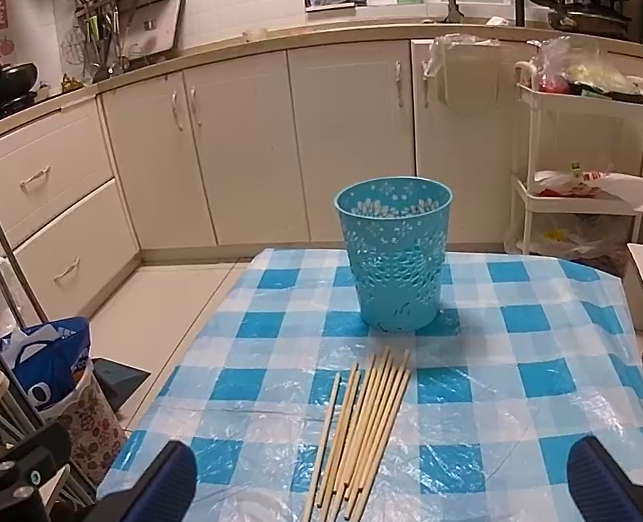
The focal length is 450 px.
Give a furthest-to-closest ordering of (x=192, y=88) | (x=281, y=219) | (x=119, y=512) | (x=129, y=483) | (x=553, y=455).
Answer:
(x=281, y=219) → (x=192, y=88) → (x=129, y=483) → (x=553, y=455) → (x=119, y=512)

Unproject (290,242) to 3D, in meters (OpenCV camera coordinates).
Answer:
(-0.111, -0.068, 1.633)

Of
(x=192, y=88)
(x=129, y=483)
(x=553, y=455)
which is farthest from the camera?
(x=192, y=88)

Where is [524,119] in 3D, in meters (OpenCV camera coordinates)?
(0.579, -0.436, 1.190)

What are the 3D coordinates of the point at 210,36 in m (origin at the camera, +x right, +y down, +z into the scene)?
(-0.521, -1.018, 1.812)

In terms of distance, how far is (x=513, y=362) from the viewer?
0.462 m

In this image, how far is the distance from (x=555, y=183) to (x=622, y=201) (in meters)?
0.190

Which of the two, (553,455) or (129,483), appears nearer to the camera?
(553,455)

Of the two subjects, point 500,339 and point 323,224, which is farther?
point 323,224

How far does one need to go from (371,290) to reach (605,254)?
978 millimetres

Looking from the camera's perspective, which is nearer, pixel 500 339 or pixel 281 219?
pixel 500 339

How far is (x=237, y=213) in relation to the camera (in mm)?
1618

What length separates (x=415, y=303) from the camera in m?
0.520

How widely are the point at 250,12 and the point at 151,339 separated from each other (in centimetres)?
139.4

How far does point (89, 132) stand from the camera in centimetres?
145.6

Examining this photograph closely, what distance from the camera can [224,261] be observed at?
1.725m

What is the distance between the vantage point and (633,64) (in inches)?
40.46

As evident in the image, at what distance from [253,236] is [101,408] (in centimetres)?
91.0

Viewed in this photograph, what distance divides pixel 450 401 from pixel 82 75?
2.196m

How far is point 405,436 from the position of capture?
395mm

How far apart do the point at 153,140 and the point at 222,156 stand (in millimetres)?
282

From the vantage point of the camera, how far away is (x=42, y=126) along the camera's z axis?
3.995 ft

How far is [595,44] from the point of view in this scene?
0.844 m
